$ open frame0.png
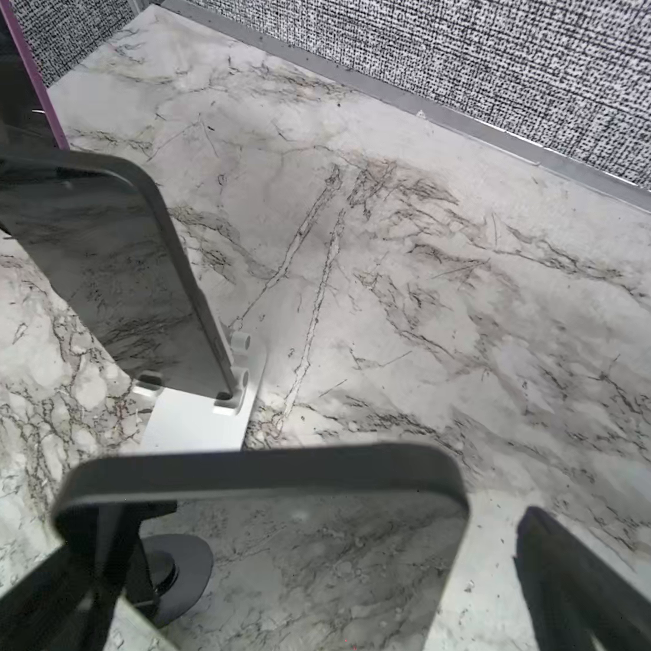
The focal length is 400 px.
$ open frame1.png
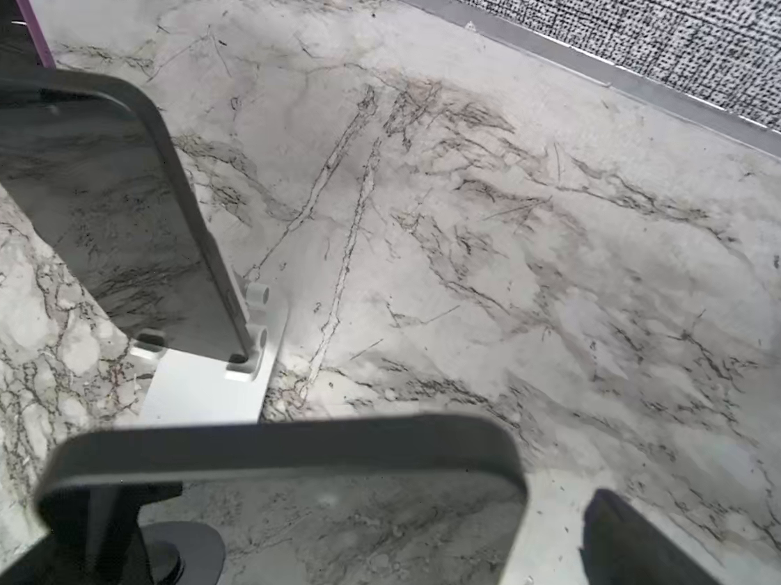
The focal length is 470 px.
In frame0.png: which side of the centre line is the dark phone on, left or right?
left
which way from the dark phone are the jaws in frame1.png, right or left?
right
